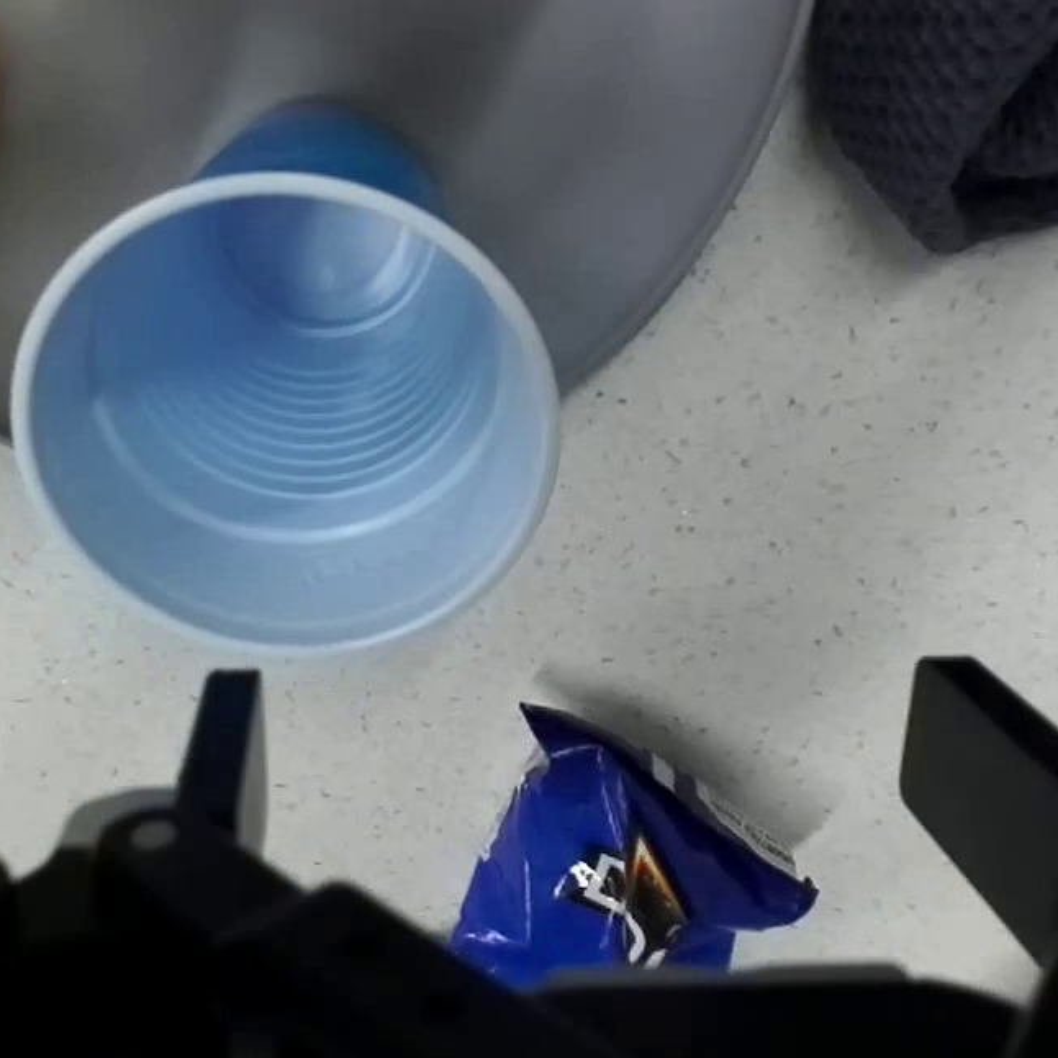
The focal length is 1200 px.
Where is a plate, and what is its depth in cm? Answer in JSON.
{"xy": [587, 108], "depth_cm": 28.3}
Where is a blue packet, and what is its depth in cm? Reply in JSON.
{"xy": [631, 870], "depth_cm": 35.2}
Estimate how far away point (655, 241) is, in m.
0.293
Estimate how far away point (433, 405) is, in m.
0.263
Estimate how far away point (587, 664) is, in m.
0.376
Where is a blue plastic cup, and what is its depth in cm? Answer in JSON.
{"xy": [280, 406], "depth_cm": 28.5}
